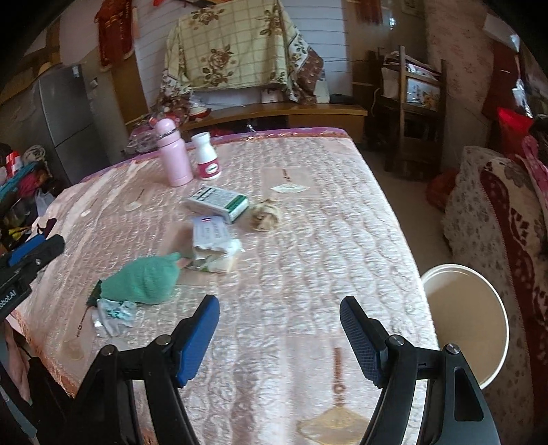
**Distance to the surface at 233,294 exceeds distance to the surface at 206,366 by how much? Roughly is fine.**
0.06 meters

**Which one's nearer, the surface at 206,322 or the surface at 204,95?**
the surface at 206,322

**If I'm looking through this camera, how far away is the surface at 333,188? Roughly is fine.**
0.38 meters

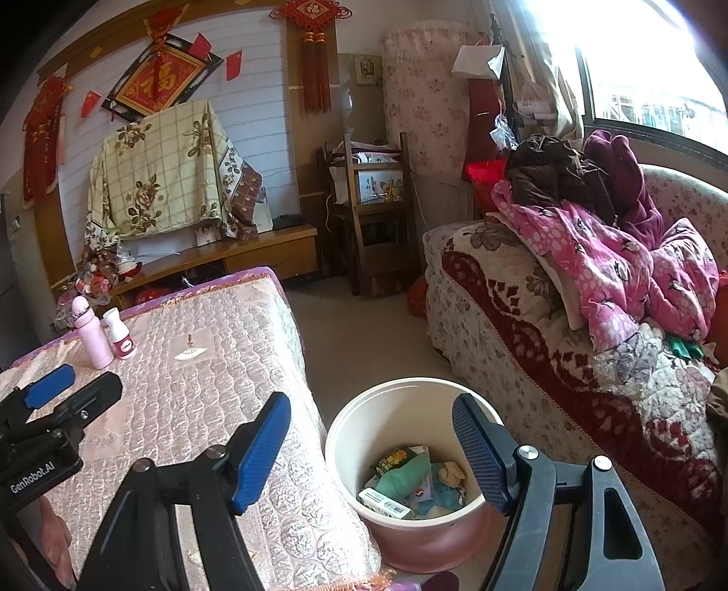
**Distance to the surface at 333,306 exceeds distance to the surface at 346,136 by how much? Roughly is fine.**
0.35 meters

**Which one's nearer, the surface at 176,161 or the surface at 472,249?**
the surface at 472,249

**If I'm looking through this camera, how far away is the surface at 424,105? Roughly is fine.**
1.26 meters

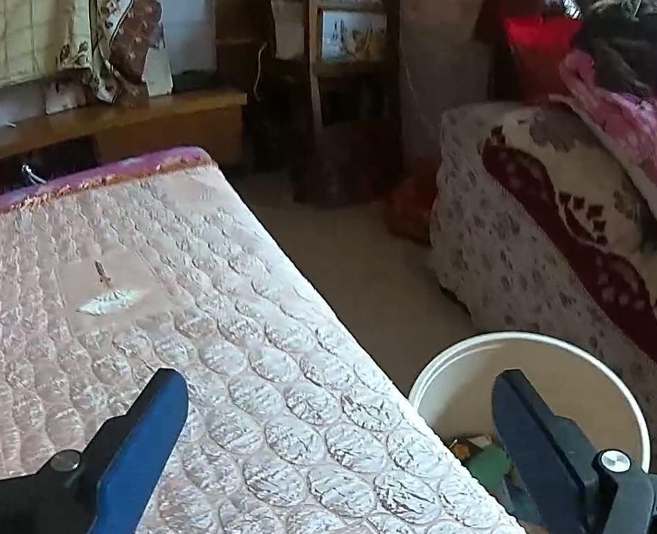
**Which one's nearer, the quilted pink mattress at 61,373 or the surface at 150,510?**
the surface at 150,510

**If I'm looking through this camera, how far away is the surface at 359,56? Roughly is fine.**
1.38 meters

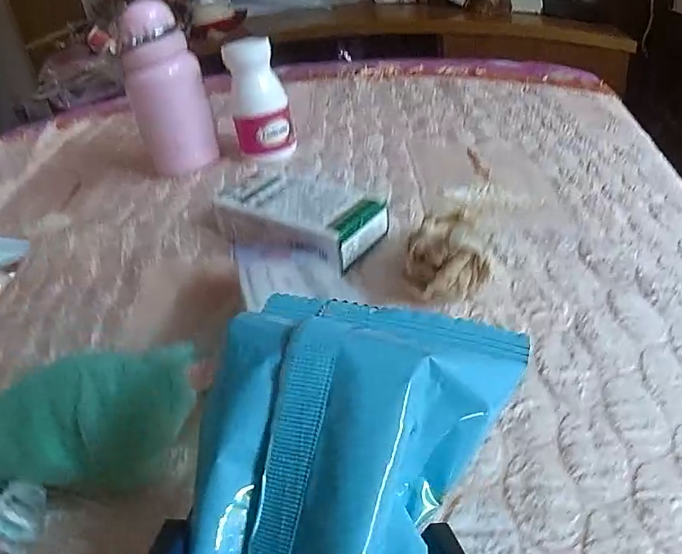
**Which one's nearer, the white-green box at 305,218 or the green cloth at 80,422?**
the green cloth

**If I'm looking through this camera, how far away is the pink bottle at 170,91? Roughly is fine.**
0.40 meters

